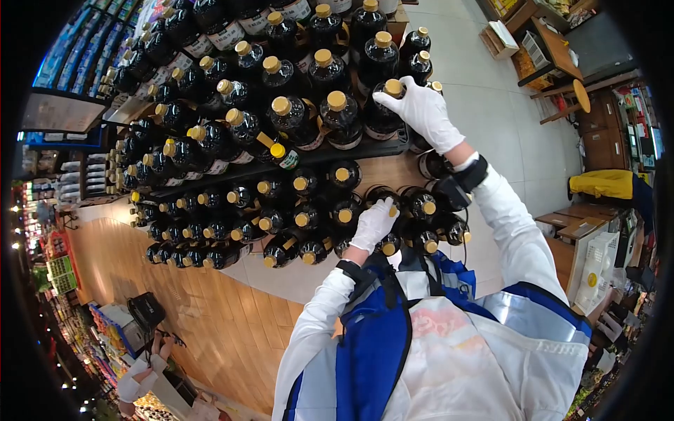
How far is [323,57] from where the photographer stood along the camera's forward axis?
353 millimetres

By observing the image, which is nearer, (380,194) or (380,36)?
(380,36)

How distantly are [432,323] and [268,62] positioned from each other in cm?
54.9

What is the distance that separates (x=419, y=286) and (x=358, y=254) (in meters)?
0.16

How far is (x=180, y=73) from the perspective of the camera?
0.38 m

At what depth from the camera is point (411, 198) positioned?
0.62 metres

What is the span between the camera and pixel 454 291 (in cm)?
40.9

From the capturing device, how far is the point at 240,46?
1.173 ft

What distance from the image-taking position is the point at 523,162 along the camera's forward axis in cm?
147.6

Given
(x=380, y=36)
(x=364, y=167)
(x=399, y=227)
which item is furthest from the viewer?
(x=364, y=167)

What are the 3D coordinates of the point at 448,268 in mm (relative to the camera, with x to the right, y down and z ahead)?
(264, 152, 471)

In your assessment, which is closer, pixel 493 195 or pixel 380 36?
pixel 493 195

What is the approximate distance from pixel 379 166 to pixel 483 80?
1.82 meters

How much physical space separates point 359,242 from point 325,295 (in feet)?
0.49

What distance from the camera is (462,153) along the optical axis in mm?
315

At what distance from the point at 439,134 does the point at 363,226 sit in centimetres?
28.6

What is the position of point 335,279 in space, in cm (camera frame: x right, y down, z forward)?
(-1.4, 15.5, 44.3)

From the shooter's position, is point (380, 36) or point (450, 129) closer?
point (450, 129)

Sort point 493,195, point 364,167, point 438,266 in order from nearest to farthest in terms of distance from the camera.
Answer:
point 493,195
point 438,266
point 364,167

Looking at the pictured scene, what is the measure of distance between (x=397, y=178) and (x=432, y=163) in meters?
0.18

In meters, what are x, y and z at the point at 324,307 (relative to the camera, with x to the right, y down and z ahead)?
(-0.034, 0.199, 0.391)

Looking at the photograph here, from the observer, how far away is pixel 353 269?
458 millimetres

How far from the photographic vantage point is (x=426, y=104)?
307mm
